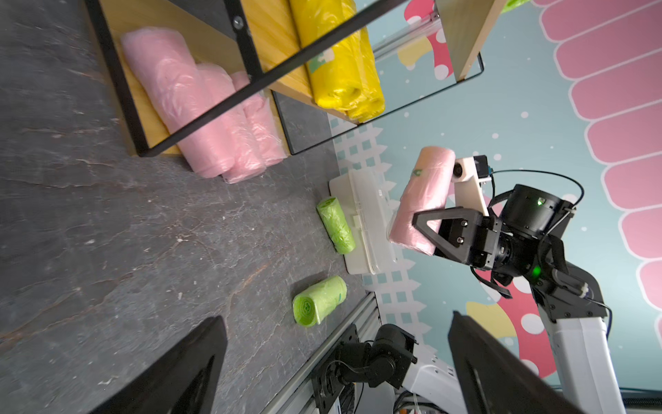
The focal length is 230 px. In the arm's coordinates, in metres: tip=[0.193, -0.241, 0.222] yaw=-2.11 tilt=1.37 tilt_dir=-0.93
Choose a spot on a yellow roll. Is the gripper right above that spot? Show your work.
Yellow roll: at (318, 15)
Going straight down, the gripper lands at: (90, 361)
Gap right in the picture ~ -0.039 m, ignoring height (the point only appears right of the landing spot because of the viewpoint)
Gap up in the picture ~ 0.237 m
Picture right, in the arm's axes = (cos(yaw), sin(yaw)) = (cos(-2.11), sin(-2.11)) = (-0.513, -0.858)
Picture up, in the arm's axes = (-sin(yaw), cos(yaw)) = (0.858, -0.513)
Move = gap right * picture right + gap up * picture up = -0.039 * (-0.513, -0.858) + 0.237 * (0.858, -0.513) = (0.223, -0.088) m
Target = tip + move = (0.193, -0.241) + (0.223, -0.088) = (0.416, -0.329) m
Length of the move = sqrt(0.223**2 + (-0.088)**2) = 0.240 m
Lined up (within 0.02 m)? 0.240 >= 0.02, so no
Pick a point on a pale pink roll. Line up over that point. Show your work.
Pale pink roll: at (426, 191)
Going straight down, the gripper lands at: (90, 361)
Gap right in the picture ~ 0.172 m
Gap up in the picture ~ 0.178 m
Picture right, in the arm's axes = (cos(yaw), sin(yaw)) = (cos(-2.11), sin(-2.11)) = (-0.513, -0.858)
Picture up, in the arm's axes = (-sin(yaw), cos(yaw)) = (0.858, -0.513)
Move = gap right * picture right + gap up * picture up = 0.172 * (-0.513, -0.858) + 0.178 * (0.858, -0.513) = (0.064, -0.239) m
Target = tip + move = (0.193, -0.241) + (0.064, -0.239) = (0.257, -0.480) m
Length of the move = sqrt(0.064**2 + (-0.239)**2) = 0.247 m
Lined up already (within 0.02 m)? 0.247 >= 0.02, so no
